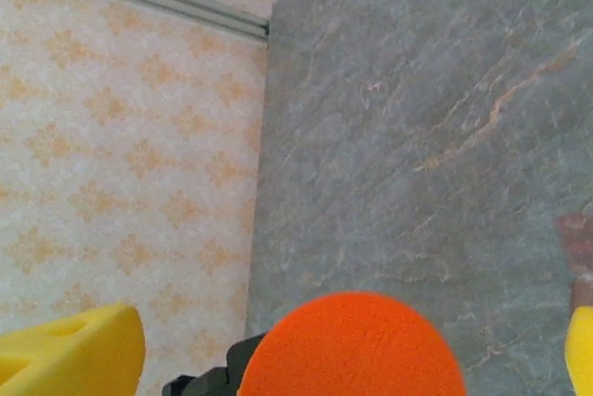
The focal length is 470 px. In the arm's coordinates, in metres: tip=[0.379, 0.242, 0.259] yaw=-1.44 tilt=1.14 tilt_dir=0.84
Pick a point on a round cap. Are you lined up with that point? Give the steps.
Round cap: pixel (349, 372)
Where the gripper would land, going straight down: (437, 325)
Offset right in the picture ~ -0.011 m
Offset up in the picture ~ -0.010 m
Picture right, in the arm's axes = (cos(yaw), sin(yaw)) = (cos(-1.44), sin(-1.44)) = (0.130, -0.991)
Picture up, in the arm's axes = (-sin(yaw), cos(yaw)) = (0.991, 0.130)
Move = offset right * picture right + offset up * picture up = -0.011 * (0.130, -0.991) + (-0.010) * (0.991, 0.130) = (-0.011, 0.010) m
Goal = tip + move = (0.379, 0.242) + (-0.011, 0.010) = (0.368, 0.252) m
Length of the move = sqrt((-0.011)**2 + 0.010**2) = 0.015 m
Lined up (within 0.02 m)? 0.015 < 0.02, so yes
